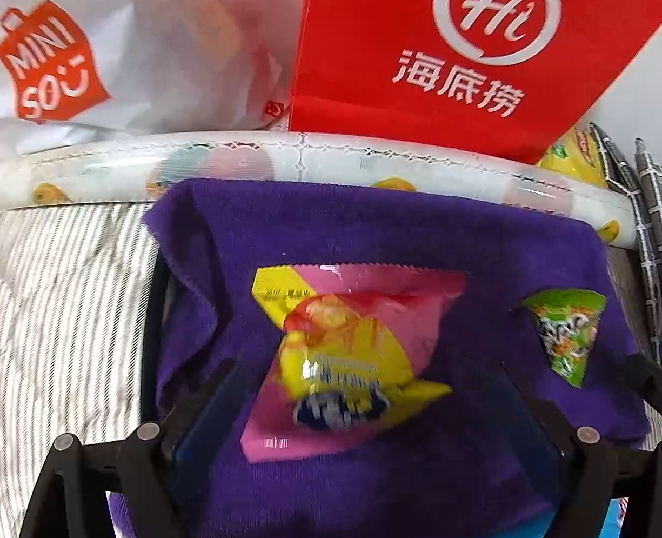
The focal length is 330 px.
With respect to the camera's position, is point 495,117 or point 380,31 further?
point 495,117

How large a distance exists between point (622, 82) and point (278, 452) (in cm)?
52.5

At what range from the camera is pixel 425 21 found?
155 mm

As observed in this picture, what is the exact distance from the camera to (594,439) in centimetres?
5.6

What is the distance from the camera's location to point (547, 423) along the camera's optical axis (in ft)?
0.216

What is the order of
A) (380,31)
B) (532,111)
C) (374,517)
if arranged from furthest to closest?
(532,111) > (380,31) > (374,517)

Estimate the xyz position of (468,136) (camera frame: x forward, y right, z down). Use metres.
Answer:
(0.231, 0.106, -0.105)

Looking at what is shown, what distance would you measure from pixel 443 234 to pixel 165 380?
0.644ft

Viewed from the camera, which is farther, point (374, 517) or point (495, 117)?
point (495, 117)

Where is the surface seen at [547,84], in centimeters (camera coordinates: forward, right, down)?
(17.6, 15.2, -13.6)

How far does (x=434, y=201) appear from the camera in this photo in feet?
0.688

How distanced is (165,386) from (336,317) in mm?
90

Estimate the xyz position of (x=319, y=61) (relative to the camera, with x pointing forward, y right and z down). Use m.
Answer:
(0.187, -0.011, -0.135)

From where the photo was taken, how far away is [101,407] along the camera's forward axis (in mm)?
148

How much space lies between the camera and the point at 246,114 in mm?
232

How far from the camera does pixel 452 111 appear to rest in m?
0.214

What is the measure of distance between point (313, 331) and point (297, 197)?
0.092 meters

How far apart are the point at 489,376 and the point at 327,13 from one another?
0.668 feet

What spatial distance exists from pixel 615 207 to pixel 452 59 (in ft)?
0.782

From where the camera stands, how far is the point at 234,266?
7.66 inches

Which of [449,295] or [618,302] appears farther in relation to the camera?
[618,302]

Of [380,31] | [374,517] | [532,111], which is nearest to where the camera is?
[374,517]

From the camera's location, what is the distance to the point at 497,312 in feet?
0.695
